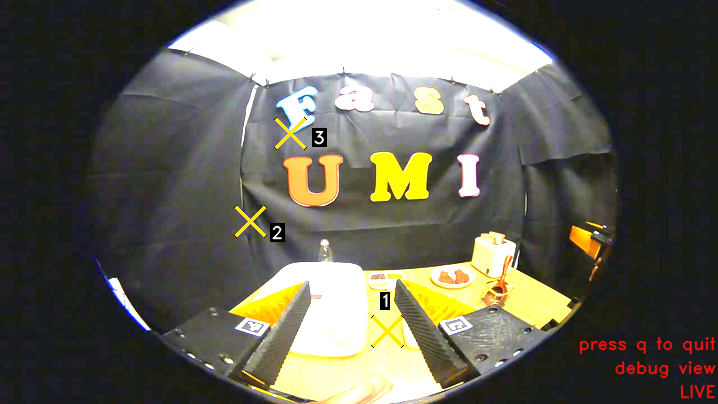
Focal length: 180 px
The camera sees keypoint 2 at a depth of 896 mm.
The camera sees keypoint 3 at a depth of 890 mm.
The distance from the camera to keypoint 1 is 360 mm.
